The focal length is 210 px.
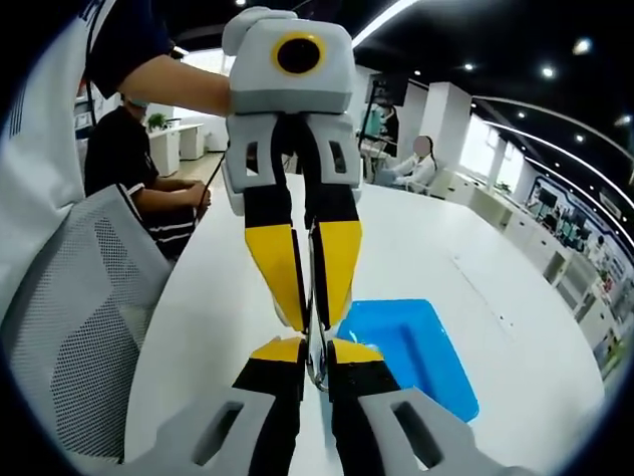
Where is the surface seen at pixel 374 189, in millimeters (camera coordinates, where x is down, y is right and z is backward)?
(-196, 230, -815)

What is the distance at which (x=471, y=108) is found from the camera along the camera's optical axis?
10.502ft

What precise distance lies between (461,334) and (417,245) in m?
0.260

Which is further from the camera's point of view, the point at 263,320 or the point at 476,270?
the point at 476,270

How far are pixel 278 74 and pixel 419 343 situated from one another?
12.25 inches

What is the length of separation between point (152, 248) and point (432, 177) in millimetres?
2439

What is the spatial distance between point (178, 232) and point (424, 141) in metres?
2.523

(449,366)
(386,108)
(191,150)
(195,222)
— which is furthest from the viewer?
(191,150)

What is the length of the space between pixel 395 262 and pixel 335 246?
340 millimetres

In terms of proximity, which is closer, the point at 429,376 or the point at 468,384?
the point at 468,384

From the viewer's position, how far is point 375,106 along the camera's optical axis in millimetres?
1684

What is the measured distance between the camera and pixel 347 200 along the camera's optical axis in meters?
0.106

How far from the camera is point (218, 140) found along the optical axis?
3.801 m

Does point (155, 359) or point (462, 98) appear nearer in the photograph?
point (155, 359)

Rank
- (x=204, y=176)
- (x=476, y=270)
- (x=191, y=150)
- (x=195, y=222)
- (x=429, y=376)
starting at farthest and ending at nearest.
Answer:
(x=191, y=150), (x=204, y=176), (x=195, y=222), (x=476, y=270), (x=429, y=376)

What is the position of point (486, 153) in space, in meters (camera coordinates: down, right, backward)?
(-2.105, 4.094, -3.638)

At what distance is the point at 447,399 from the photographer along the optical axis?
15.1 cm

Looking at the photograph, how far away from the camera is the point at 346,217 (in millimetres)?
102

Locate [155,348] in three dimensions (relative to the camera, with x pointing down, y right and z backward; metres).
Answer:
(0.125, -0.185, -0.166)

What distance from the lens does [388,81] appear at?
146.6 centimetres

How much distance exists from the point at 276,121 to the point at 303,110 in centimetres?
2.0

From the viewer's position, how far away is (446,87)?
2.716 meters

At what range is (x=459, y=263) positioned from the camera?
440mm
